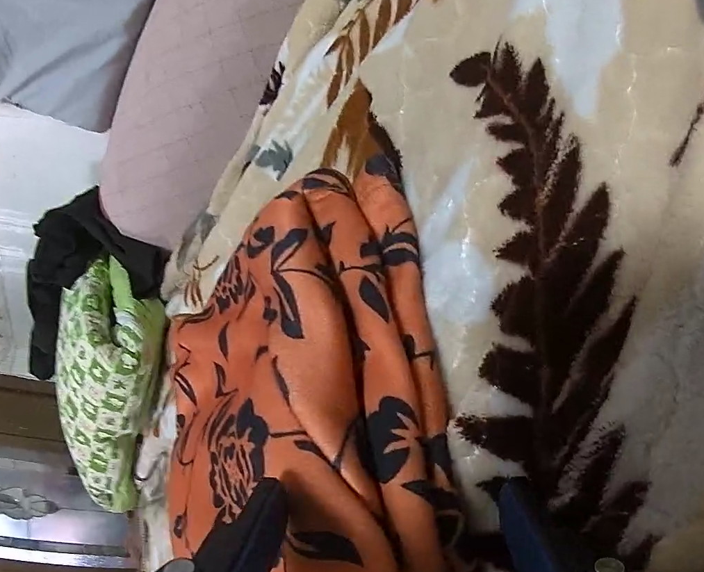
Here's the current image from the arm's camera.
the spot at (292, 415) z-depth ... 5 in.
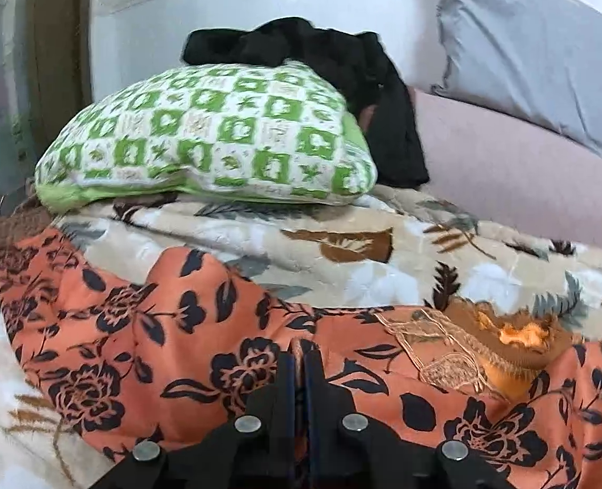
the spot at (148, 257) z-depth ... 13 in.
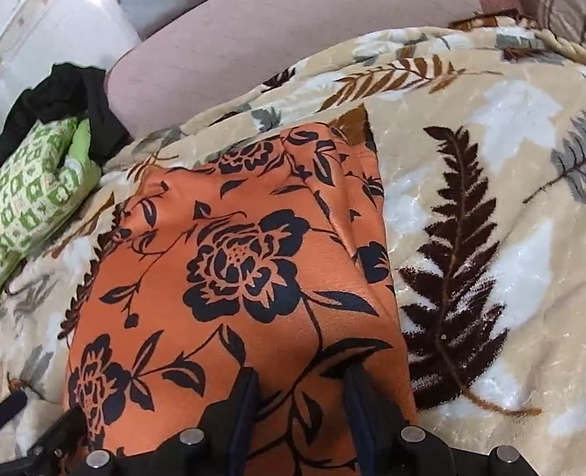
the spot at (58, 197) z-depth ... 17 in.
